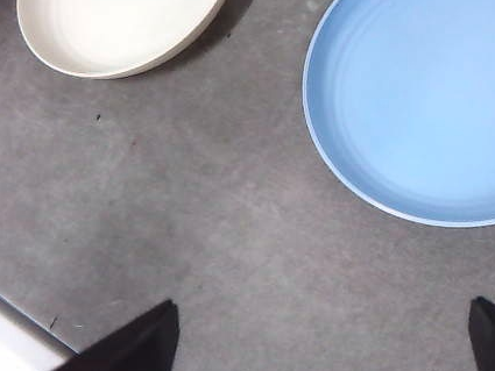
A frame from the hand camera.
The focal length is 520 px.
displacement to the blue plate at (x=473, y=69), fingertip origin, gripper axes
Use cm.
right 9.7; up 2.2; forward 24.3
